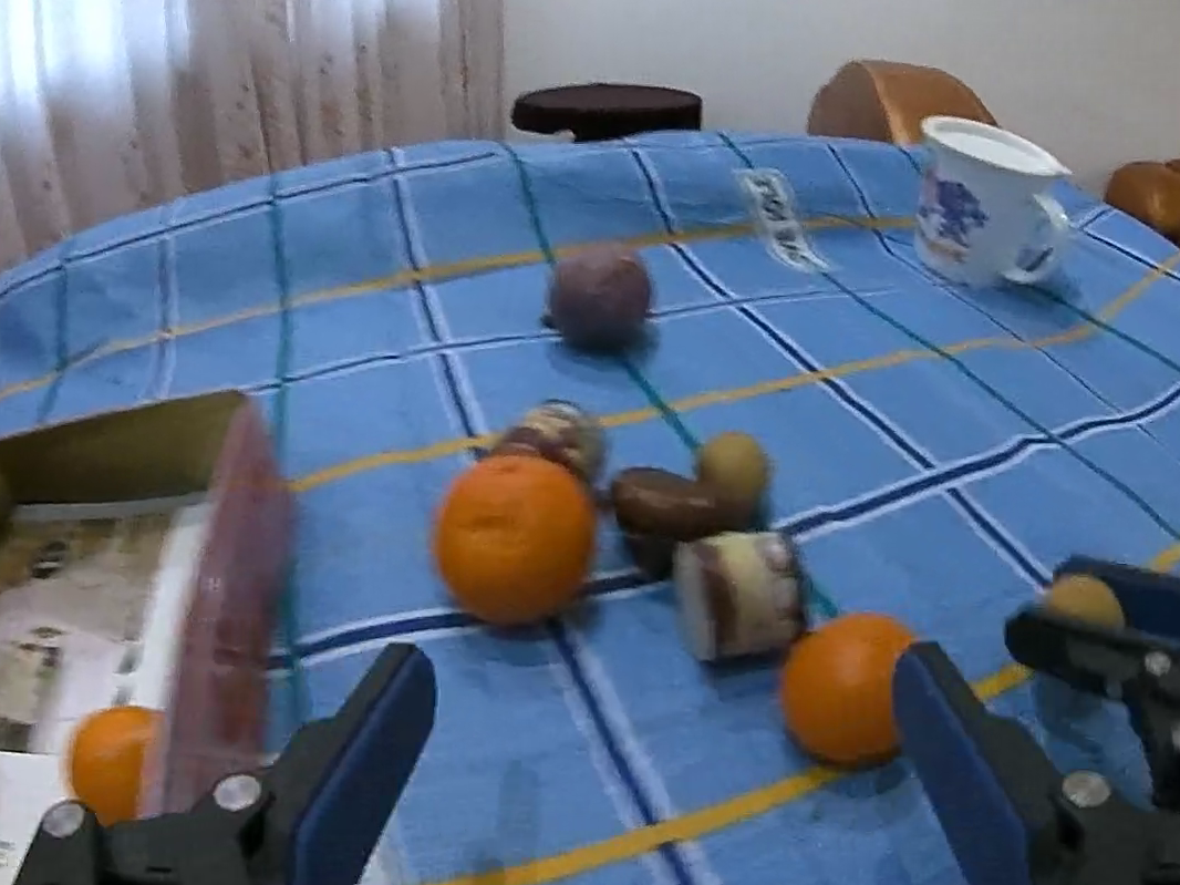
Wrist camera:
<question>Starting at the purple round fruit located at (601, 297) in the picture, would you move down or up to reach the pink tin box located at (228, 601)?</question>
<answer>Down</answer>
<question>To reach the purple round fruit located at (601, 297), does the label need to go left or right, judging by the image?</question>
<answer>Left</answer>
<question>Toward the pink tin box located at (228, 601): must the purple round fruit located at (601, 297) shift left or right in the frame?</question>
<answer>Left</answer>
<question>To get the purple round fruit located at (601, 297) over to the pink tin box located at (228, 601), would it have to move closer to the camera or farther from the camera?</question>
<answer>Closer</answer>
